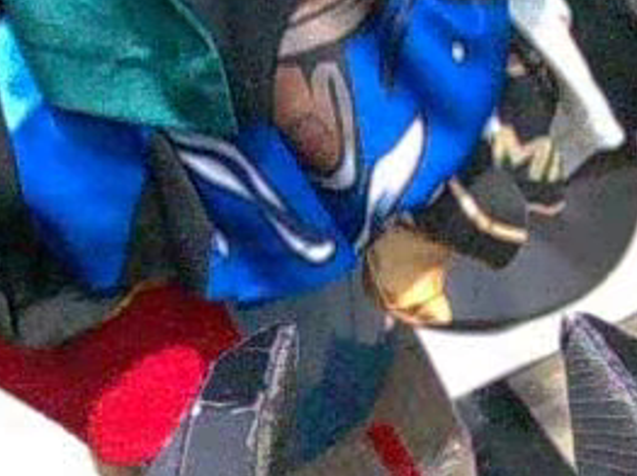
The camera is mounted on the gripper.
Distance from the surface at (x=358, y=61) to the surface at (x=502, y=71)? No need to be exact.
about 46 mm
Give the depth of the surface at (x=283, y=171) relative to the camera. No need to be exact.
about 293 mm
The surface at (x=570, y=83) — depth? No need to be exact.
about 375 mm
I need to know if the surface at (x=18, y=120) is closer than 460 mm to the camera.
yes
Let me know the depth of the surface at (x=344, y=409). No need to be exact.
about 618 mm
